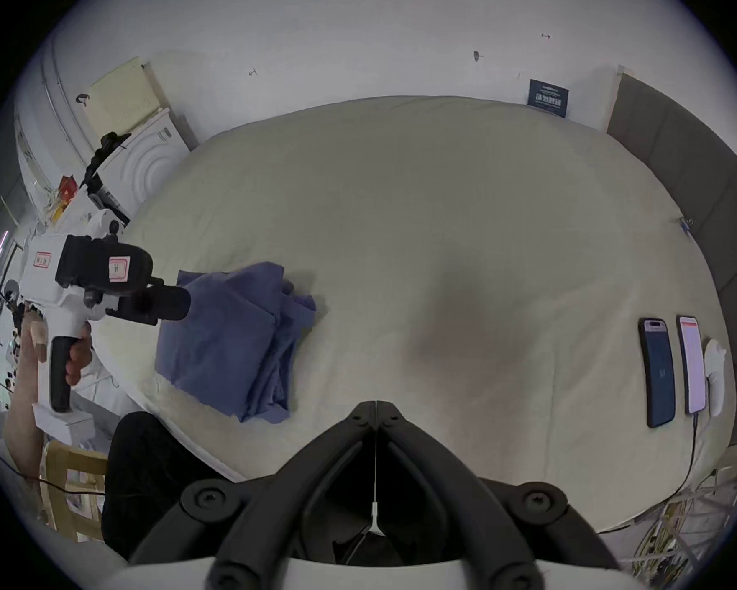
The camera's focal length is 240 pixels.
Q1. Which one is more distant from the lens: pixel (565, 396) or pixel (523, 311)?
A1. pixel (523, 311)

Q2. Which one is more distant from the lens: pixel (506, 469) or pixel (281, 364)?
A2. pixel (281, 364)

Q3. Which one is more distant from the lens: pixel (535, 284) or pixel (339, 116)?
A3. pixel (339, 116)

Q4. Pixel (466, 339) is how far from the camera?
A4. 225 millimeters

